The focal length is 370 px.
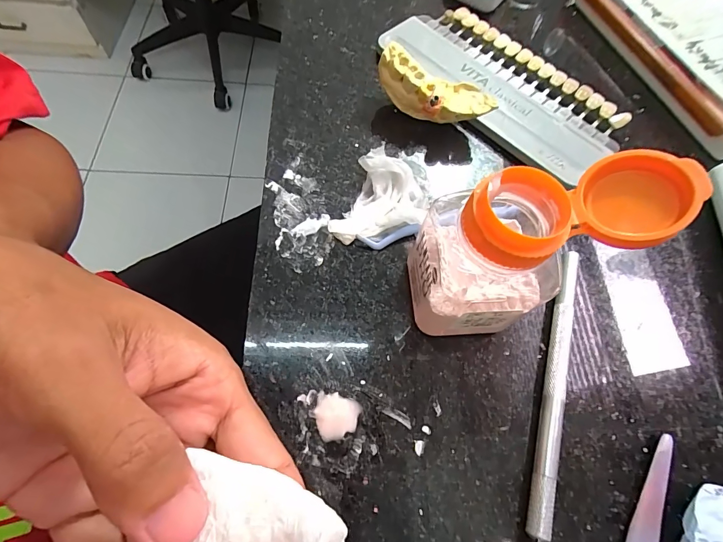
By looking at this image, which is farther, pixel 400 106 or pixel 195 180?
pixel 195 180

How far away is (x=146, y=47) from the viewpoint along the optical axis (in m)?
1.26

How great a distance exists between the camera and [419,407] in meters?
0.14

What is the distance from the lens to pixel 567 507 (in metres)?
0.13

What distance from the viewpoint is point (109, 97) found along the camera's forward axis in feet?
4.39

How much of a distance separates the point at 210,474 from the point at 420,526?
7.4 centimetres

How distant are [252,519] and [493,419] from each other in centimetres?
9.4

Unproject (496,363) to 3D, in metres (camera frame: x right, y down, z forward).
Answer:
(0.056, 0.039, 0.154)

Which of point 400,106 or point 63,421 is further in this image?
point 400,106

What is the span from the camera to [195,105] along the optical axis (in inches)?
49.75

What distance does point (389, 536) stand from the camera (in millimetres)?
126

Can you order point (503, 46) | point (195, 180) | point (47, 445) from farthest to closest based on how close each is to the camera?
point (195, 180), point (503, 46), point (47, 445)

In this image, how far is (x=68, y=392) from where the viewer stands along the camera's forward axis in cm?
8.6

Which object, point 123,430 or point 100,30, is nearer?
point 123,430

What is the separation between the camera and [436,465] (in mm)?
136

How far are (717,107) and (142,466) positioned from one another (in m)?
0.31

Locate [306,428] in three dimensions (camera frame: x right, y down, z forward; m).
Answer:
(-0.021, 0.059, 0.138)

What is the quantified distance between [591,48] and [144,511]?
1.086 ft

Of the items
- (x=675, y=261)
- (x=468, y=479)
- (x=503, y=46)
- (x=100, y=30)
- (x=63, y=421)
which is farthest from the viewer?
(x=100, y=30)

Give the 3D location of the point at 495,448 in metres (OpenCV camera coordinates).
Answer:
(0.051, 0.068, 0.141)

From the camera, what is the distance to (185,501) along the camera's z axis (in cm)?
9.5

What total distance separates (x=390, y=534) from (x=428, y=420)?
4.0 centimetres
